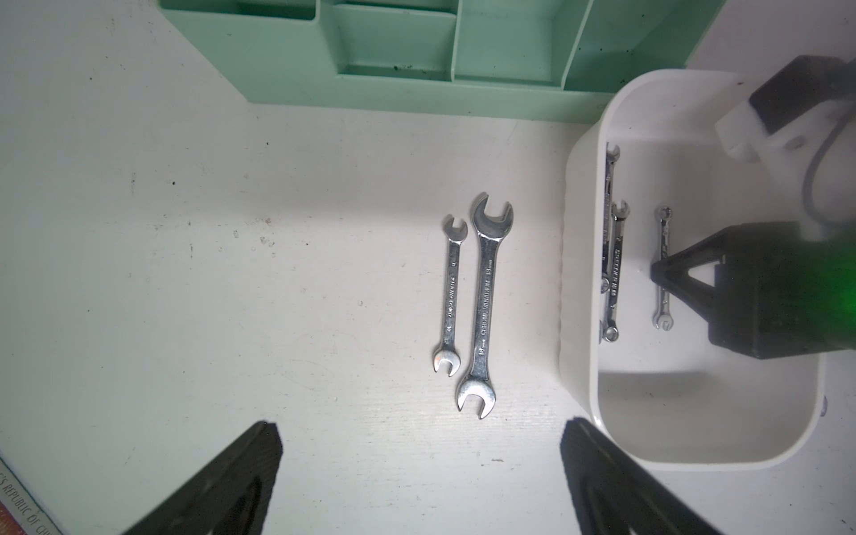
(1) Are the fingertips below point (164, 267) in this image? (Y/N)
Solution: Y.
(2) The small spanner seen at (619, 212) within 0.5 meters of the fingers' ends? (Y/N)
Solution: Y
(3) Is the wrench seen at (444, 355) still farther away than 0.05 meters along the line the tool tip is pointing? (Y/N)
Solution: Y
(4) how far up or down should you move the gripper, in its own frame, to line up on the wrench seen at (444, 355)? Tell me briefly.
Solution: It's 0.090 meters down in the gripper's frame.
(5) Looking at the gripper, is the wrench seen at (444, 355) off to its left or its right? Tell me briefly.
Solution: Pretty sure it's right.
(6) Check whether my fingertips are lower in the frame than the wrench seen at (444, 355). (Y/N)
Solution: Y.
